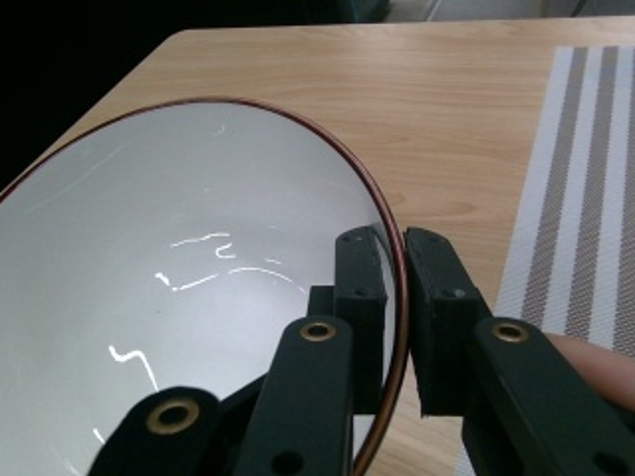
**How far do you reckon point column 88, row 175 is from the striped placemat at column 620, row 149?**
~31.3 centimeters

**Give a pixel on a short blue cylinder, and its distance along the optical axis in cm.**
no short blue cylinder in this image

